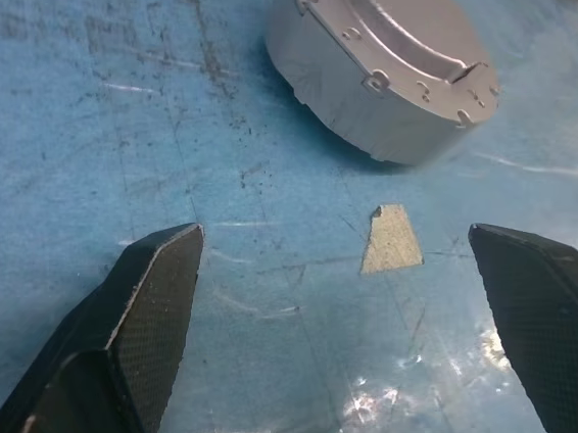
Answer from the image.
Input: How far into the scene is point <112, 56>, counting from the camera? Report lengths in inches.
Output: 4.9 in
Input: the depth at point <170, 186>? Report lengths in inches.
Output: 4.4 in
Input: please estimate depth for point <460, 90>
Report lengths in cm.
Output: 14.4 cm
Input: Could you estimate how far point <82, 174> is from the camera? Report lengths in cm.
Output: 10.3 cm
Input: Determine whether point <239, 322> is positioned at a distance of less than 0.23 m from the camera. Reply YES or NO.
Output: YES
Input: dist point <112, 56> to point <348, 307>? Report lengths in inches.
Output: 4.2 in
